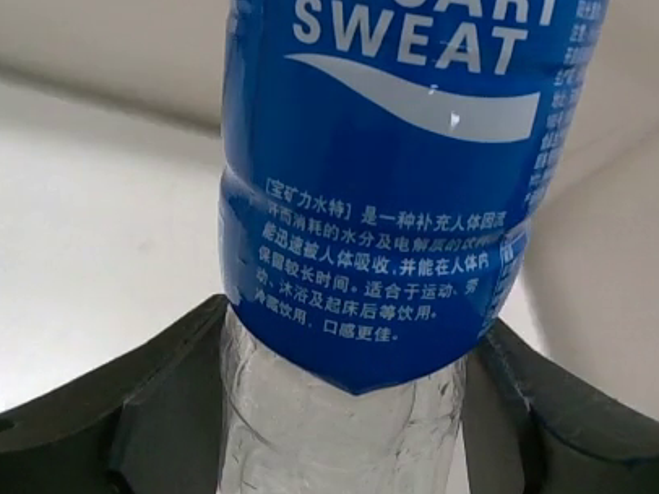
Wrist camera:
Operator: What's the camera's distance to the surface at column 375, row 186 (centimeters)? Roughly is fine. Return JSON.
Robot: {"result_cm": 9}
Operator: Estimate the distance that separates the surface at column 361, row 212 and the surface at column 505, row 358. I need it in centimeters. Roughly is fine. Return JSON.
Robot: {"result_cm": 4}
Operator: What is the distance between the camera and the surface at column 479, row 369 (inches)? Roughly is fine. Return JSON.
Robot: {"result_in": 4}
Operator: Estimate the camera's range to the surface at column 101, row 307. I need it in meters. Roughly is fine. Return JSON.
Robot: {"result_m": 0.60}
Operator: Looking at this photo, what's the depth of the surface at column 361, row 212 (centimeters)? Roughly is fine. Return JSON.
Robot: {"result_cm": 9}
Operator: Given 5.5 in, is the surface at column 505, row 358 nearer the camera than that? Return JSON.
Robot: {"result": true}
